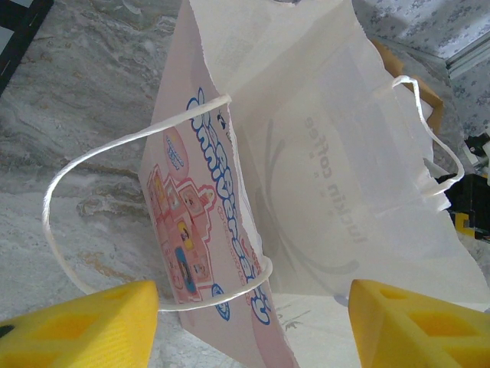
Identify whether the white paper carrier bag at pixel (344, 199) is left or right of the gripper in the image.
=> right
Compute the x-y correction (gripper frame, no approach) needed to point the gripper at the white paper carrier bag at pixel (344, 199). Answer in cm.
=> 7.3 right, then 4.2 down
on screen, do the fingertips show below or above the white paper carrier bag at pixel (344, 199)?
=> below
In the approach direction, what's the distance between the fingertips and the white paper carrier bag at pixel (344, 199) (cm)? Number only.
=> 14.1
